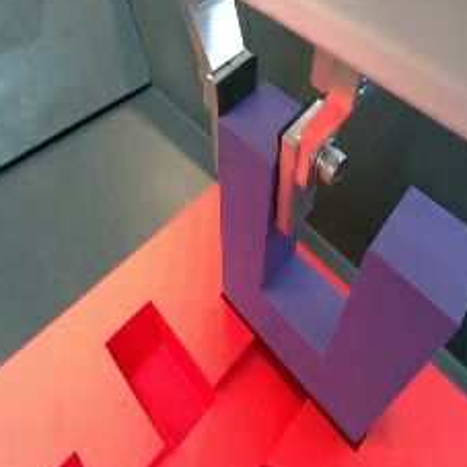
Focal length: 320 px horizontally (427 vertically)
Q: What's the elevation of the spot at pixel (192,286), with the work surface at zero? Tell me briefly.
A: It's 5.2 cm up.
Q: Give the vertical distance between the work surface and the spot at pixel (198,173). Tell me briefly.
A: It's 0.0 cm up.
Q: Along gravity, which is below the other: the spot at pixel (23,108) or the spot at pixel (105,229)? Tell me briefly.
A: The spot at pixel (105,229) is lower.
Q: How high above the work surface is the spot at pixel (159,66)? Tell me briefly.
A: Its height is 2.4 cm.
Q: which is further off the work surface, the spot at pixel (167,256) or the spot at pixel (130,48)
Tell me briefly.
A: The spot at pixel (167,256) is higher.
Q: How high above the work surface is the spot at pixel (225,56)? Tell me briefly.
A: Its height is 16.7 cm.
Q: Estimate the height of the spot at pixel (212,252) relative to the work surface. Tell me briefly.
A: Its height is 5.2 cm.
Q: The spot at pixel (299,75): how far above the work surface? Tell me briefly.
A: Its height is 8.9 cm.
